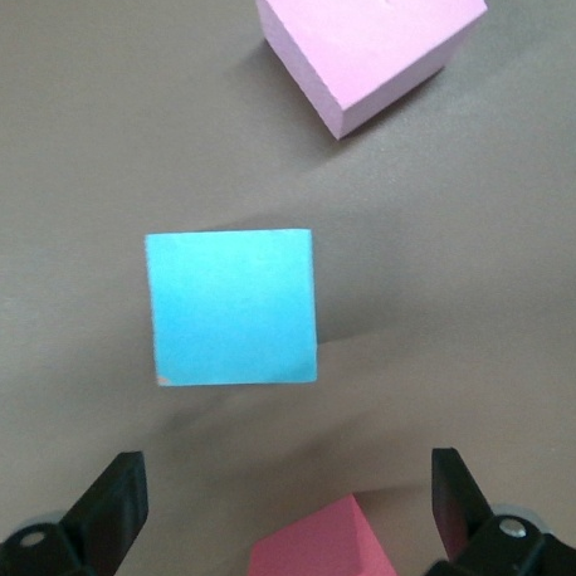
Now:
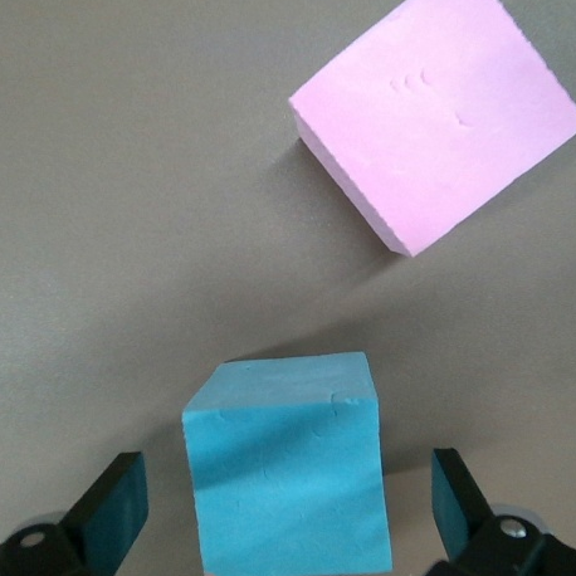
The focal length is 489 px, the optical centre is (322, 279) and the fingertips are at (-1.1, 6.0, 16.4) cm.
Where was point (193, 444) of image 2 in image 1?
[153, 262]
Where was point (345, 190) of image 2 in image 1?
[295, 74]
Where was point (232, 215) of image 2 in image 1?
[201, 104]
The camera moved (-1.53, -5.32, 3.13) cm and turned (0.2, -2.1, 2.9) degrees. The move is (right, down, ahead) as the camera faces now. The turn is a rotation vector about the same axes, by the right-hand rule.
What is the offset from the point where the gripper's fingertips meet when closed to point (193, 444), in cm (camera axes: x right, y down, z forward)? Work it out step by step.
In image 1: (153, 262)
Lens distortion: small
Corrected for the turn = (153, 262) rotated by (-0.2, 2.1, -2.9) degrees = (172, 272)
Parallax in y = 272 − 444 = -172 px
Pixels from centre = 272 − 279 = -7 px
Depth = (focal length × move down − pixels from centre × move ahead) ÷ parallax = (489 × (-5.32) − (-7) × 3.13) ÷ (-172) = (-2601.48 − (-21.91)) ÷ (-172) = -2579.57 ÷ (-172) = 15.0 cm
Right of the camera = (x − centre x) × depth ÷ focal length = (193 − 322) × 15.0 ÷ 489 = -4.0 cm
Down from the camera = (y − centre y) × depth ÷ focal length = (444 − 279) × 15.0 ÷ 489 = 5.1 cm
From the fingertips = (right, down, depth) − fingertips = (-4.0, 5.1, 15.0) − (-1.1, 6.0, 16.4) = (-2.9, -0.9, -1.4) cm
Between the fingers? maybe
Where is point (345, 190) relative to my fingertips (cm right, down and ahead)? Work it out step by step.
In image 1: (295, 74)
Lens distortion: small
Corrected for the turn = (295, 74) rotated by (-0.2, 2.1, -2.9) degrees = (303, 78)
Parallax in y = 78 − 190 = -112 px
Pixels from centre = 78 − 279 = -201 px
Depth = (focal length × move down − pixels from centre × move ahead) ÷ parallax = (489 × (-5.32) − (-201) × 3.13) ÷ (-112) = (-2601.48 − (-629.13)) ÷ (-112) = -1972.35 ÷ (-112) = 17.6 cm
Right of the camera = (x − centre x) × depth ÷ focal length = (345 − 322) × 17.6 ÷ 489 = 0.8 cm
Down from the camera = (y − centre y) × depth ÷ focal length = (190 − 279) × 17.6 ÷ 489 = -3.2 cm
From the fingertips = (right, down, depth) − fingertips = (0.8, -3.2, 17.6) − (-1.1, 6.0, 16.4) = (1.9, -9.2, 1.2) cm
Between the fingers? no
